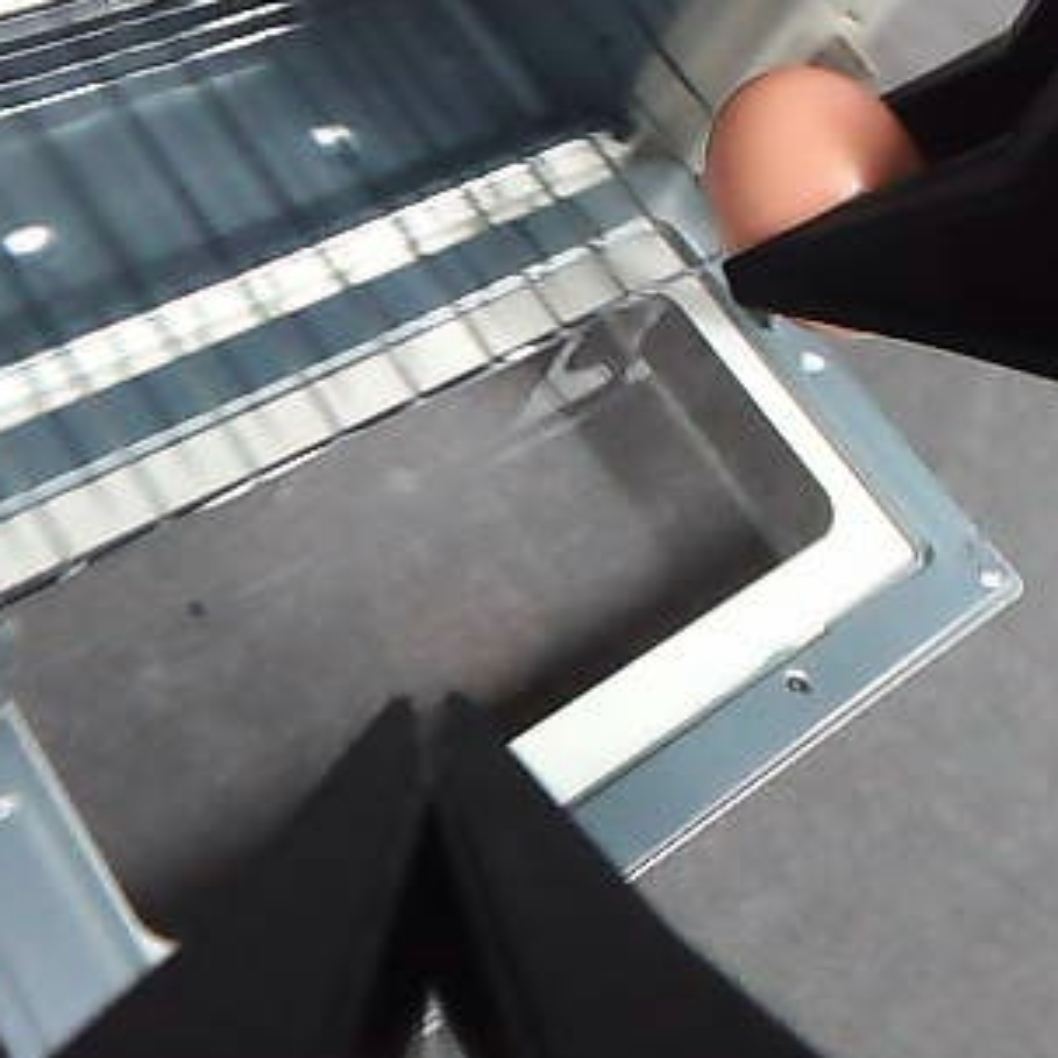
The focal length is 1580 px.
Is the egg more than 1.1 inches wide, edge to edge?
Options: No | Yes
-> Yes
